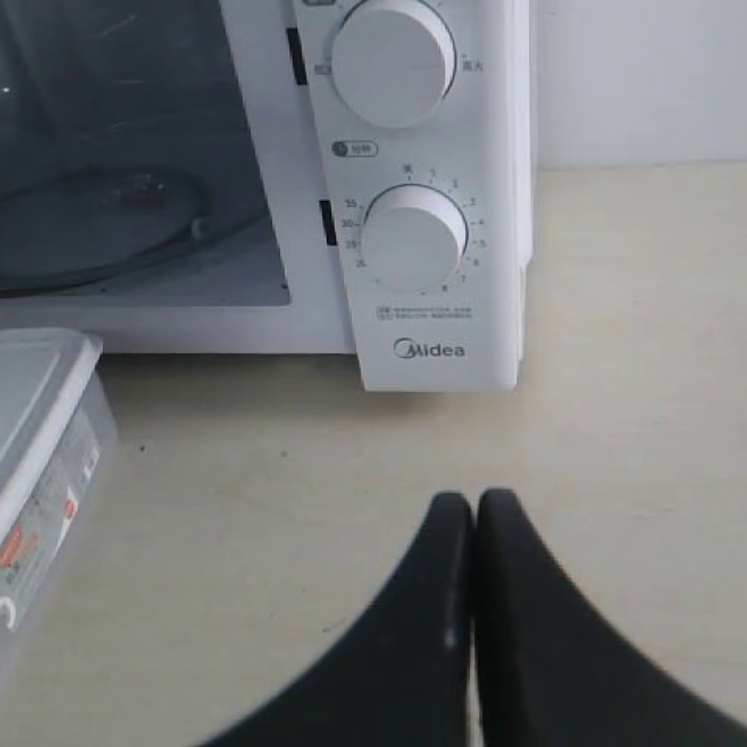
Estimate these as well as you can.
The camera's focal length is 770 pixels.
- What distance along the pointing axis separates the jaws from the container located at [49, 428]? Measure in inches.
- about 7.6 in
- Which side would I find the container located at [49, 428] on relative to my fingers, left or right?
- left
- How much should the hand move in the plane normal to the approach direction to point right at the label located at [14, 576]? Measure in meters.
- left by 0.194 m, down by 0.137 m
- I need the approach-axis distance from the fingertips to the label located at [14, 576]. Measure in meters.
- about 0.175 m
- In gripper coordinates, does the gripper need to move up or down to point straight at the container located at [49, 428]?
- down
